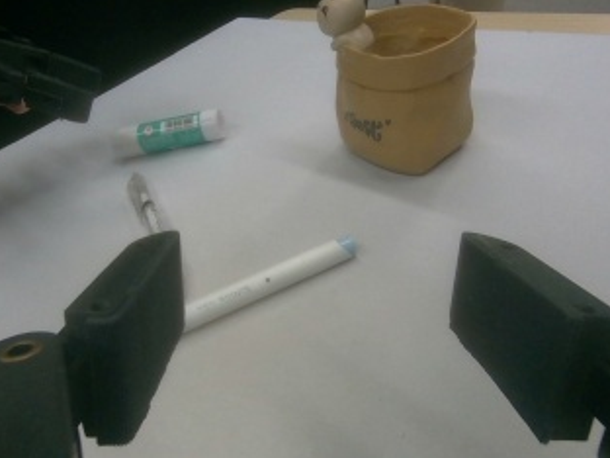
What's the distance from my viewpoint to the white pen at (272,280)?
Answer: Around 215 millimetres.
What's the range from the camera to the spot at (603,220)?
Answer: Roughly 215 millimetres.
The spot at (155,366) and the spot at (243,47): which of them is farther from the lens?
Answer: The spot at (243,47), by depth.
Distance of the spot at (235,402) from the lens?
Answer: 181 millimetres or so.
Which has the larger distance to the camera, the spot at (85,390) or the spot at (276,376)?
Answer: The spot at (276,376) is farther.
depth from camera for the spot at (216,355)
Answer: Looks like 201 millimetres.
Give me the direct distance from the white pen at (272,280) to the spot at (603,220).
Answer: Approximately 164 millimetres.
The spot at (216,355) from the spot at (276,376), distance?
Answer: Roughly 34 millimetres in a straight line.
